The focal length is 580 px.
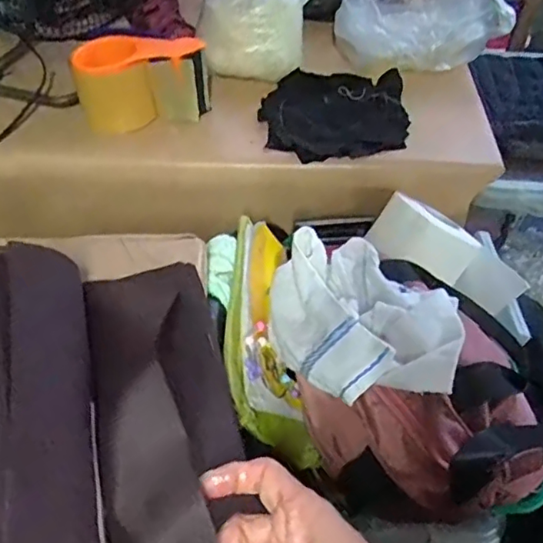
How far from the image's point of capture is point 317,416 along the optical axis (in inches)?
20.89

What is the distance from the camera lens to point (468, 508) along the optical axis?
1.378 ft

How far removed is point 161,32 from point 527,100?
52.4 centimetres

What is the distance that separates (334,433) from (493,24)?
591mm

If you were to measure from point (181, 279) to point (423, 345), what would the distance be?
0.211 metres

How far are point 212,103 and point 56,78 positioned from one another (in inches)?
8.92

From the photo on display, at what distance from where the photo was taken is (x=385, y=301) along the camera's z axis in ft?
1.654

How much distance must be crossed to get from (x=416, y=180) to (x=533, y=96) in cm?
29.7

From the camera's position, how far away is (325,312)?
0.485m

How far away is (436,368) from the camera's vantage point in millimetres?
450

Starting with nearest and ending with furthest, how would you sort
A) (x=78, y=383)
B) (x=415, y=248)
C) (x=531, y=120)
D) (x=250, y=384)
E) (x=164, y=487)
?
1. (x=164, y=487)
2. (x=78, y=383)
3. (x=250, y=384)
4. (x=415, y=248)
5. (x=531, y=120)

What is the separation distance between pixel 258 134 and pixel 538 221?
408 mm

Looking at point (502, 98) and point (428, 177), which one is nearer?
point (428, 177)

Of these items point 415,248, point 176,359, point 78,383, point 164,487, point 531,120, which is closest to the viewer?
point 164,487

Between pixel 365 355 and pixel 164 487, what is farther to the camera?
pixel 365 355

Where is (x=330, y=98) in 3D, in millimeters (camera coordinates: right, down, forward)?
(73, -213, 722)

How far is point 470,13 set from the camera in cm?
80.7

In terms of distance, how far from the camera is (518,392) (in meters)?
0.476

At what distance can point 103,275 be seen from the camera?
517mm

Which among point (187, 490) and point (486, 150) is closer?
point (187, 490)

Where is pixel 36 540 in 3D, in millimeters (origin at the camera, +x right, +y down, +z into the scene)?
(-118, 135, 295)

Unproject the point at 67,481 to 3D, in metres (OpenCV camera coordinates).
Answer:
(-0.115, 0.118, 0.331)

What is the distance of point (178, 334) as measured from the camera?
46.3 centimetres
